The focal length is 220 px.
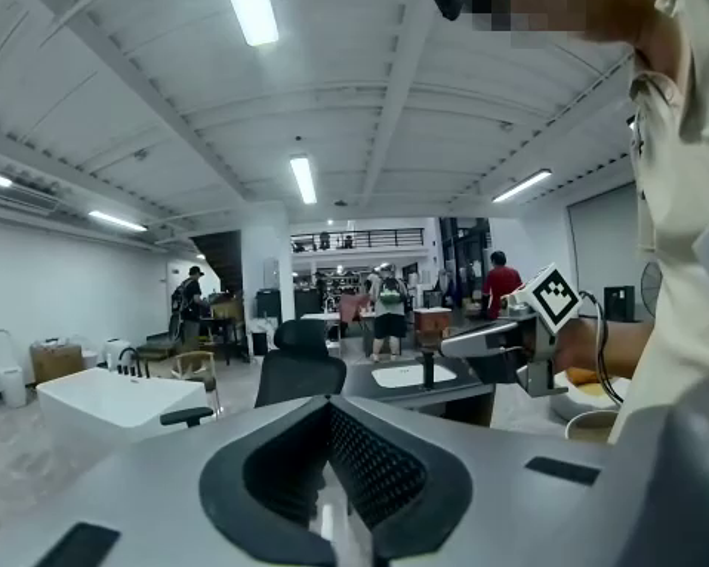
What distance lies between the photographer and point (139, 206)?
8.275 feet

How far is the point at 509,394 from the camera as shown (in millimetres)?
2213

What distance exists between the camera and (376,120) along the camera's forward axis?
202.0 cm

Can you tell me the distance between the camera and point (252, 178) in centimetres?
286.1

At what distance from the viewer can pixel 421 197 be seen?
4.161 meters

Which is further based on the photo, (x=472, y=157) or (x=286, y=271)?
(x=286, y=271)

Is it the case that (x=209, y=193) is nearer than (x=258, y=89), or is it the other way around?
(x=258, y=89)

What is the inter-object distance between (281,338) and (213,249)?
477.5cm

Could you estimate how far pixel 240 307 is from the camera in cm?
434.8

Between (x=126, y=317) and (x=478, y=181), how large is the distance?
7520mm

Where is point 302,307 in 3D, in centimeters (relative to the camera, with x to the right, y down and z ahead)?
(-105.8, 49.0, 448.1)

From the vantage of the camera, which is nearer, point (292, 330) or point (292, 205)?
point (292, 330)

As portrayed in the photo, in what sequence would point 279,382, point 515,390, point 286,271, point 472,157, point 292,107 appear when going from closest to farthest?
point 279,382 → point 292,107 → point 515,390 → point 472,157 → point 286,271

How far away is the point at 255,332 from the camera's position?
3.728 m

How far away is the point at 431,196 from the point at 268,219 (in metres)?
3.235

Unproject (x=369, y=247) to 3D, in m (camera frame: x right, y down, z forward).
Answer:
(0.345, -0.814, 5.112)

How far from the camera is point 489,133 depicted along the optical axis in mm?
2209

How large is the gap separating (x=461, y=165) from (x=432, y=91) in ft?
5.315

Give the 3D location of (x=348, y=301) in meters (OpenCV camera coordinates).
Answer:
(-0.116, 0.361, 4.520)

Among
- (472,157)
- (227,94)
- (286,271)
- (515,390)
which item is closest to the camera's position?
(227,94)

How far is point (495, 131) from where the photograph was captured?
2.147 metres

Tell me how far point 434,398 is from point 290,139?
267.6cm

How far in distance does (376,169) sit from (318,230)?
2453 mm
